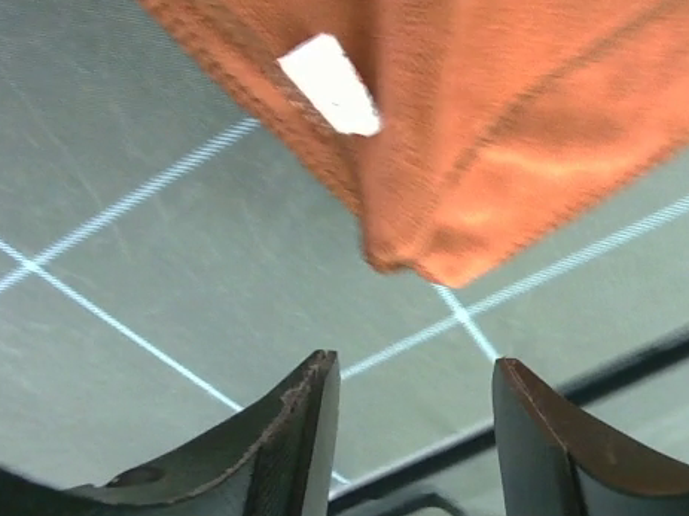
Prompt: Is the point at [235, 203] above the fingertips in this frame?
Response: Yes.

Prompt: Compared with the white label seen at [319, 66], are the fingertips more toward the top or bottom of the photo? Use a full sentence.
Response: The fingertips are nearer the bottom of the photo than the white label seen at [319, 66].

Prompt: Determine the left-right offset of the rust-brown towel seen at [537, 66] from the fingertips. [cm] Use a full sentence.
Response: Lining my fingers up with the rust-brown towel seen at [537, 66] takes a sideways move of 3 cm right.

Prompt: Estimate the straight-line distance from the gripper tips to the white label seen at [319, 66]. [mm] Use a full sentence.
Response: The white label seen at [319, 66] sits 77 mm from the gripper's fingertips.

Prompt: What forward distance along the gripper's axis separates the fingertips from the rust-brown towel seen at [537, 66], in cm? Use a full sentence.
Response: The fingertips would draw level with the rust-brown towel seen at [537, 66] after a forward move of 7 cm.

